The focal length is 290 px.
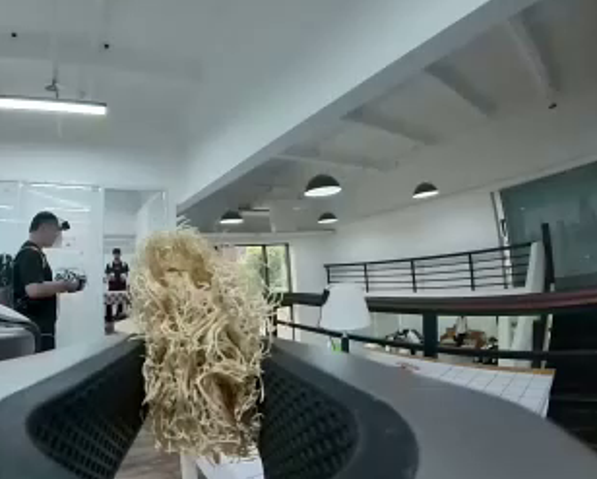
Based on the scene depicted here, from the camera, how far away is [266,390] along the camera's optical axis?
0.323ft

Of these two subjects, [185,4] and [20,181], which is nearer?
[185,4]

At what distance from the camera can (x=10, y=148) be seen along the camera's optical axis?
238.3 centimetres

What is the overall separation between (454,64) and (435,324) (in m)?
3.872

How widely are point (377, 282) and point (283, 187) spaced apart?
3.215m

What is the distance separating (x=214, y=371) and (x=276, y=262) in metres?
6.687

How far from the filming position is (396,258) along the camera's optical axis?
701.1 centimetres

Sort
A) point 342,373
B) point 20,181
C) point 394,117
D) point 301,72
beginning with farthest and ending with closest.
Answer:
point 394,117 > point 20,181 > point 301,72 > point 342,373

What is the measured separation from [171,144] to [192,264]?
14.064ft

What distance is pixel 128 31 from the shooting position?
7.404 feet

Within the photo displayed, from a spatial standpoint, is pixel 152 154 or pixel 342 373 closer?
pixel 342 373

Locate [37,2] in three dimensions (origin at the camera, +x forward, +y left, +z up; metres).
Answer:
(1.445, 2.266, 2.222)

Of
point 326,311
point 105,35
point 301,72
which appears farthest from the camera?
point 105,35

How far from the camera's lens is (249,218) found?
6486 mm

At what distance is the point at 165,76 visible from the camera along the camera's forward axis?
2.905m

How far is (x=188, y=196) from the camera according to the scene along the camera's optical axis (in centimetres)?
359.9

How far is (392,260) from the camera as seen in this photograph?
7.045 m

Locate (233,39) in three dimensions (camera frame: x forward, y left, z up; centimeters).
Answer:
(257.1, 55.9, 206.1)

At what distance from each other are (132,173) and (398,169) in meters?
5.517

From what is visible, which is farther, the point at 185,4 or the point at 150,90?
the point at 150,90

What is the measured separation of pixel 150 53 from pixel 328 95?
93.72 inches

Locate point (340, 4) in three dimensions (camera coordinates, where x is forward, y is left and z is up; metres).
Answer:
(1.588, -0.365, 1.459)

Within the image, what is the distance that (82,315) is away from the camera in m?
3.041
